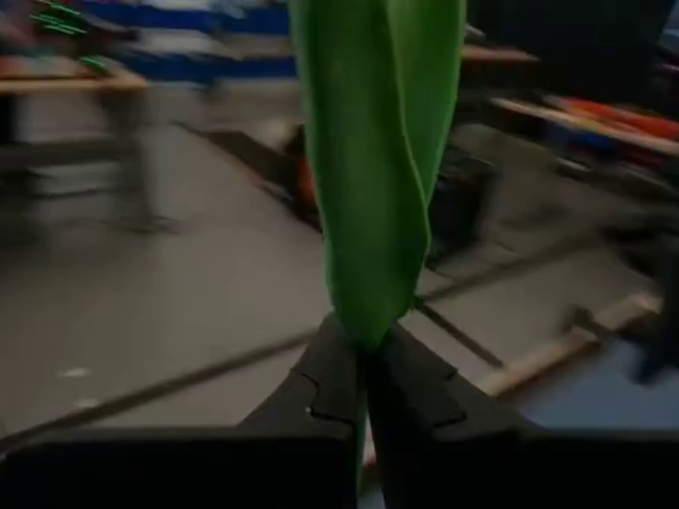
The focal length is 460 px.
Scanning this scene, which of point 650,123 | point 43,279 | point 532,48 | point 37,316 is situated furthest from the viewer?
point 532,48

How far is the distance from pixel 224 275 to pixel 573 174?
12.133 ft

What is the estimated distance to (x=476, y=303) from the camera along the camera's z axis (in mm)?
2359

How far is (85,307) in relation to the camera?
2.00 meters

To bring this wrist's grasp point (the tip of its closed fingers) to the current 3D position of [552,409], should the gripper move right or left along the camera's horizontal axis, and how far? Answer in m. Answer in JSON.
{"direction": "right", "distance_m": 0.250}

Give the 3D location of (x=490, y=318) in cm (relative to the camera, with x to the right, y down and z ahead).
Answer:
(73.4, 31.5, 225.5)

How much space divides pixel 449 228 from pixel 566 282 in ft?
2.47

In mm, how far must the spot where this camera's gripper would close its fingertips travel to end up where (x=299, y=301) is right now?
2122

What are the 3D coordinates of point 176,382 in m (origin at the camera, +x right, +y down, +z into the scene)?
(-0.606, 0.475, 1.669)

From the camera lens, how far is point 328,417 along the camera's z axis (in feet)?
0.20

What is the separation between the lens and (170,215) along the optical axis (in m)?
2.88

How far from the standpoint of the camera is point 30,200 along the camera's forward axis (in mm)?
2756

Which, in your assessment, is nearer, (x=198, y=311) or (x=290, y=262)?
(x=198, y=311)

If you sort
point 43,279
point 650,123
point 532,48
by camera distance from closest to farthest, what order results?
point 43,279
point 650,123
point 532,48

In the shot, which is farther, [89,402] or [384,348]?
[89,402]

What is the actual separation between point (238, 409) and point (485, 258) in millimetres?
1827

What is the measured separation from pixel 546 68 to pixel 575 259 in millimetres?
1426

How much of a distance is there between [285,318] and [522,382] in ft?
5.19

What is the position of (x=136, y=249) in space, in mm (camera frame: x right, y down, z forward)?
(-1116, -26, 2475)

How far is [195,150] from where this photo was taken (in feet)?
13.05

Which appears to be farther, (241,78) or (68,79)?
(241,78)

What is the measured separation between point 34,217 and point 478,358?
2603 mm

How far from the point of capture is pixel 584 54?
309.9 centimetres

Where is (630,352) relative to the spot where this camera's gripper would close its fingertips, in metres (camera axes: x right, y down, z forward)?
(0.416, 0.123, 0.562)

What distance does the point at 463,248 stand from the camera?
2.76m

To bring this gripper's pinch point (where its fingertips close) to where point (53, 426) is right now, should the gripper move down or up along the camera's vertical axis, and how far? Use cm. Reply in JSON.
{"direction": "down", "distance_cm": 54.3}

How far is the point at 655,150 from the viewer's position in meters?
2.50
